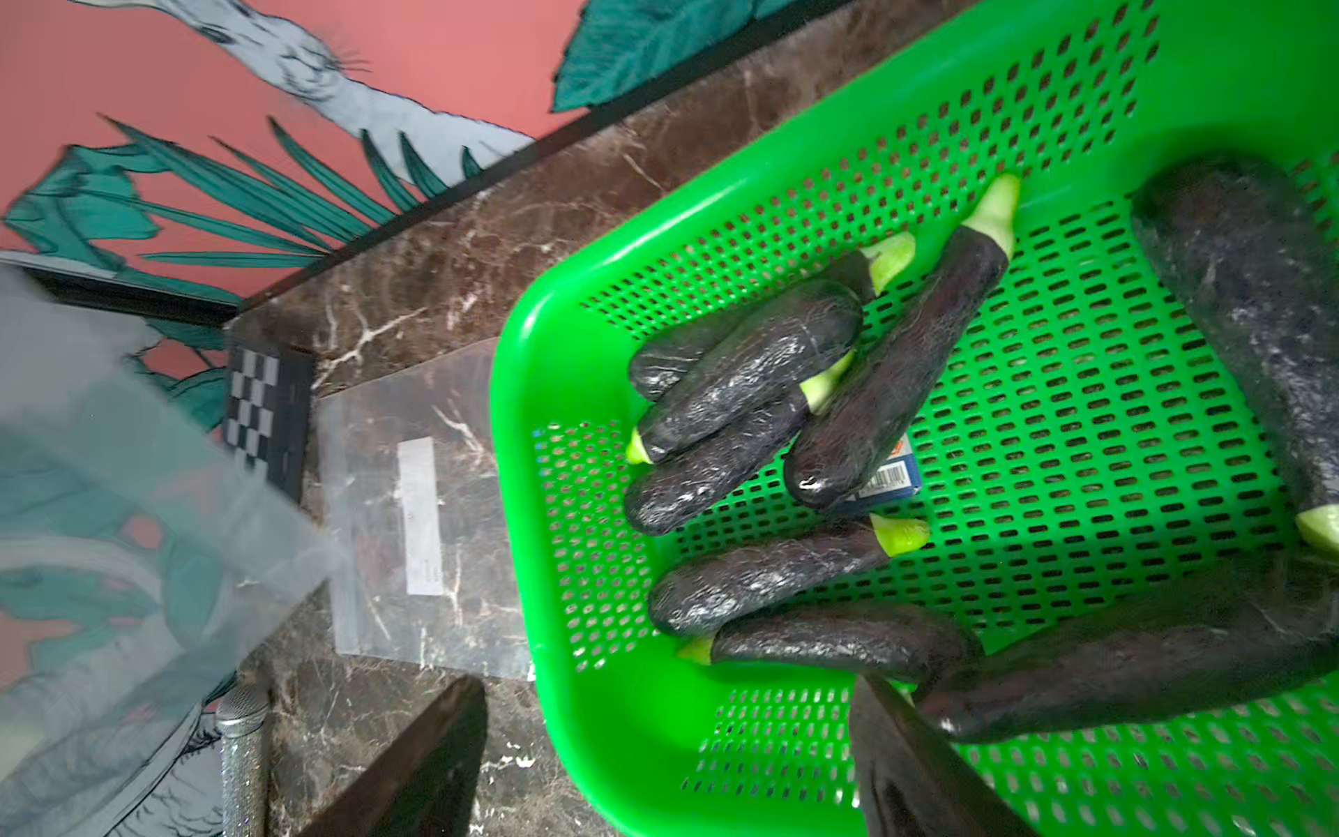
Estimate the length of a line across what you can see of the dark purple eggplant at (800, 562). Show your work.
Physical span ≈ 15.4 cm
Opposite edges: (651, 616), (919, 520)
Apparent span = √((919 − 651)² + (616 − 520)²) = 285 px
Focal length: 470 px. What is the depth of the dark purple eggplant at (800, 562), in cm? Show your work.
Distance = focal length × physical span ÷ apparent span = 470 × 15.4 ÷ 285 = 25.4 cm
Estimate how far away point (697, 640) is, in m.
0.28
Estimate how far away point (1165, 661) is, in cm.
16.8
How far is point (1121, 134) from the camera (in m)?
0.18
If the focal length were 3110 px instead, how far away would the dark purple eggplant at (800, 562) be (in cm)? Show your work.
Distance = focal length × physical span ÷ apparent span = 3110 × 15.4 ÷ 285 = 168.0 cm
